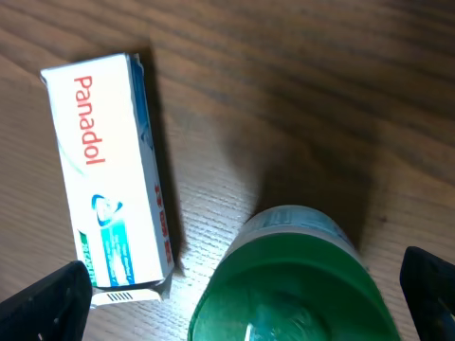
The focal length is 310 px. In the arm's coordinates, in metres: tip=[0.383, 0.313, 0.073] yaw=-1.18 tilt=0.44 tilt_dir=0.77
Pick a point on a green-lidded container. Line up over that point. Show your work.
Green-lidded container: at (292, 290)
Where the gripper would land: (237, 282)
Error right in the picture: about 0.016 m
Error up in the picture: about 0.000 m
Picture right, in the arm's axes = (cos(yaw), sin(yaw)) = (cos(-1.18), sin(-1.18)) = (0.381, -0.925)
Picture up, in the arm's axes = (-sin(yaw), cos(yaw)) = (0.925, 0.381)
Move = error right * picture right + error up * picture up = 0.016 * (0.381, -0.925) + 0.000 * (0.925, 0.381) = (0.006, -0.015) m
Goal = tip + move = (0.383, 0.313) + (0.006, -0.015) = (0.389, 0.298) m
Length of the move = sqrt(0.006^2 + (-0.015)^2) = 0.016 m
Lined up to begin with (within 0.02 m)? 0.016 < 0.02, so yes
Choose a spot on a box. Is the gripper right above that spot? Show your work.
Box: at (94, 86)
Where the gripper would land: (237, 282)
Error right in the picture: about -0.085 m
Error up in the picture: about 0.076 m
Picture right, in the arm's axes = (cos(yaw), sin(yaw)) = (cos(-1.18), sin(-1.18)) = (0.381, -0.925)
Picture up, in the arm's axes = (-sin(yaw), cos(yaw)) = (0.925, 0.381)
Move = error right * picture right + error up * picture up = -0.085 * (0.381, -0.925) + 0.076 * (0.925, 0.381) = (0.038, 0.108) m
Goal = tip + move = (0.383, 0.313) + (0.038, 0.108) = (0.421, 0.421) m
Length of the move = sqrt(0.038^2 + 0.108^2) = 0.114 m
Lined up (within 0.02 m)? 0.114 >= 0.02, so no
